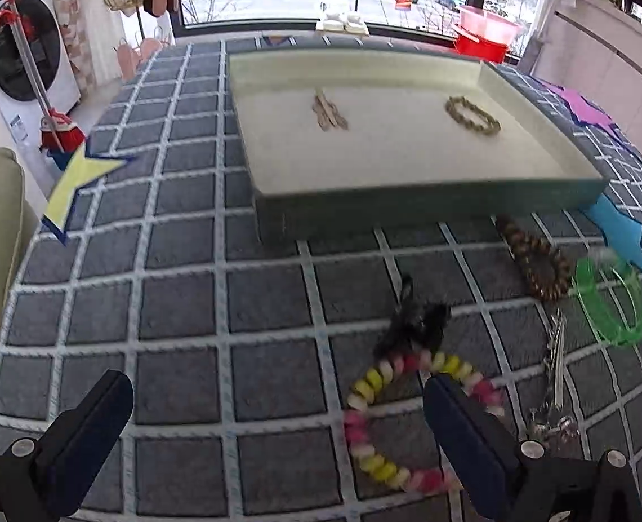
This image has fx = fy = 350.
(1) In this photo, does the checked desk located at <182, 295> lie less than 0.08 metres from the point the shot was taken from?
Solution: no
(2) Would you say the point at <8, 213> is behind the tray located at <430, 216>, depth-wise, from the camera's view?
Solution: yes
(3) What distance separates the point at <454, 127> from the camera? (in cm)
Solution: around 26.8 centimetres
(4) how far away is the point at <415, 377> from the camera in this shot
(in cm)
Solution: around 14.2 centimetres
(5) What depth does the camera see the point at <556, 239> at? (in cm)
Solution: around 20.6 centimetres
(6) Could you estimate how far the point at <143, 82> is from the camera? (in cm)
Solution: around 29.2 centimetres
